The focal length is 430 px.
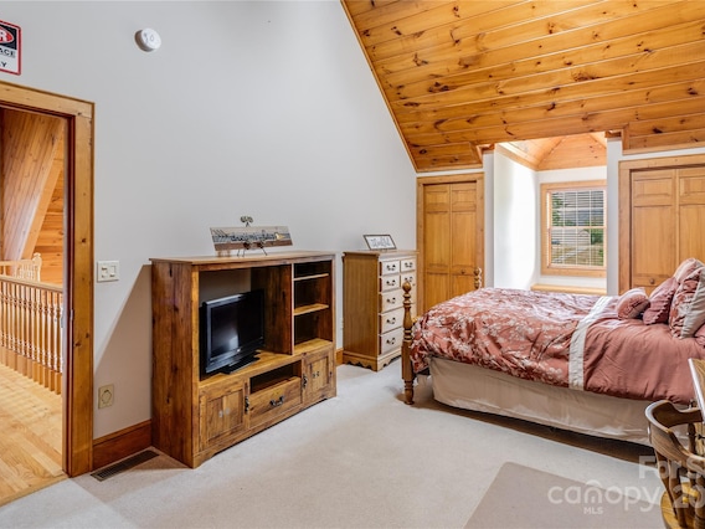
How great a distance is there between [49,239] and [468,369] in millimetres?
5526

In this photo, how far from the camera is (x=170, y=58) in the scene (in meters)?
2.77

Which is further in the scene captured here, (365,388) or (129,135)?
(365,388)

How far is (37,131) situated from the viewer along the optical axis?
15.7 feet

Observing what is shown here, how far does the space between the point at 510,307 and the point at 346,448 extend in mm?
1548

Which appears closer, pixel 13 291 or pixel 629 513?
pixel 629 513

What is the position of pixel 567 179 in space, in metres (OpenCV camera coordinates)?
(3.27, -1.29, 6.42)

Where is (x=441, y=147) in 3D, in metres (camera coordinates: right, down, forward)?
(1.10, -1.45, 5.28)

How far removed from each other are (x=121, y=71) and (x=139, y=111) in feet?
0.73

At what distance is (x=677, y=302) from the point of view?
7.84 ft

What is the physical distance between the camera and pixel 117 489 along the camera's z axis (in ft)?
7.37

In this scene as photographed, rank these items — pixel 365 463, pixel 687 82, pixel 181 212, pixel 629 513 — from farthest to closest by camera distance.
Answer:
1. pixel 687 82
2. pixel 181 212
3. pixel 365 463
4. pixel 629 513

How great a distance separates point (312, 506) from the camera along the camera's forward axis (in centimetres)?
207

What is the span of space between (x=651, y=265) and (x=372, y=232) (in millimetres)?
2897

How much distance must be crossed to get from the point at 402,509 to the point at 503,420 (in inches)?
49.4

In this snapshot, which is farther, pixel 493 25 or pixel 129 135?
pixel 493 25

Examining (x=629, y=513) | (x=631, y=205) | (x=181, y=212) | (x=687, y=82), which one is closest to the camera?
(x=629, y=513)

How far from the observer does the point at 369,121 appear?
475 cm

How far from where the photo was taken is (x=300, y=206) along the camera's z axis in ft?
12.6

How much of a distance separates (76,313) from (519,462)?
256 cm

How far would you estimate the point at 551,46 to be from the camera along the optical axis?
3.74 meters

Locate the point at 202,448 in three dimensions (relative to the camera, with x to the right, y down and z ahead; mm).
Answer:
(-844, 1044, 2480)

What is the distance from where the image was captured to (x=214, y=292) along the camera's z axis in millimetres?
3113
